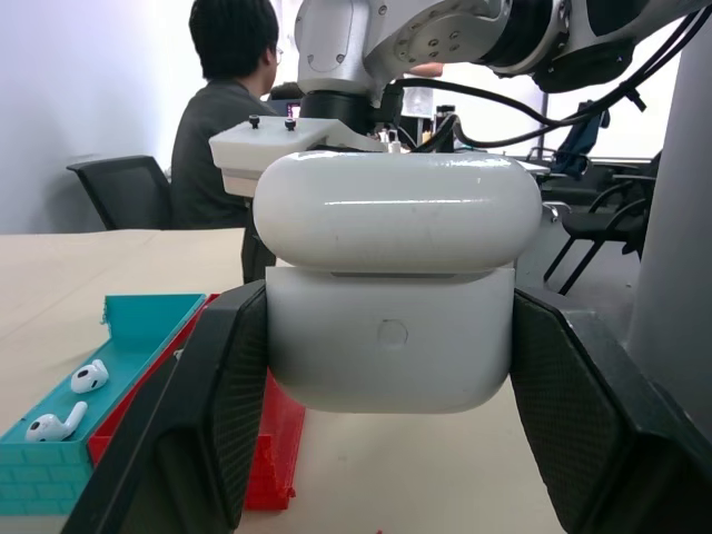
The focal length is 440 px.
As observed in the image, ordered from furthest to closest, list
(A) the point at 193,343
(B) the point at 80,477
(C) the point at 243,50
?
1. (C) the point at 243,50
2. (B) the point at 80,477
3. (A) the point at 193,343

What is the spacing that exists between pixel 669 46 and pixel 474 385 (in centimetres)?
31.2

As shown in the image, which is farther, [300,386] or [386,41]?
[386,41]

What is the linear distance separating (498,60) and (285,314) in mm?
282

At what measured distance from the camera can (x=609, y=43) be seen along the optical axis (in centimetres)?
26.8

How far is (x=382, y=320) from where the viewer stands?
85 millimetres

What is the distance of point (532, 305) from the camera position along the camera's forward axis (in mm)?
84

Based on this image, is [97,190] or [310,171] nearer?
[310,171]

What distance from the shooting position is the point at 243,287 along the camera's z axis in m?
0.092

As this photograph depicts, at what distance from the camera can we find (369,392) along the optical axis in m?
0.086

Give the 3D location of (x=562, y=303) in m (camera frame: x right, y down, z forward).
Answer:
(0.039, 0.006, 0.081)

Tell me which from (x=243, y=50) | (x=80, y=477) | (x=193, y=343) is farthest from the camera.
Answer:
(x=243, y=50)

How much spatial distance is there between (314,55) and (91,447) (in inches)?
9.54

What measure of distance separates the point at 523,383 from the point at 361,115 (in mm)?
229

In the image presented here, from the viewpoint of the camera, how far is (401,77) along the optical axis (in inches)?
11.57

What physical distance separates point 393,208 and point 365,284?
0.053 feet

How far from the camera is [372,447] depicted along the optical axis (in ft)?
0.844

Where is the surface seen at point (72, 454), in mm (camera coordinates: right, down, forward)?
(-131, 87, 204)

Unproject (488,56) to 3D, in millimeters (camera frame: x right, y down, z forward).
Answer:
(93, -145, 293)

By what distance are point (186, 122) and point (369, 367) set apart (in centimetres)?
97.2

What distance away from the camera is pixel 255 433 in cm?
8.1

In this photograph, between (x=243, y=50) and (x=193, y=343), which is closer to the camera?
(x=193, y=343)

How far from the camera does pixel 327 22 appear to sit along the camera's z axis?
255 millimetres
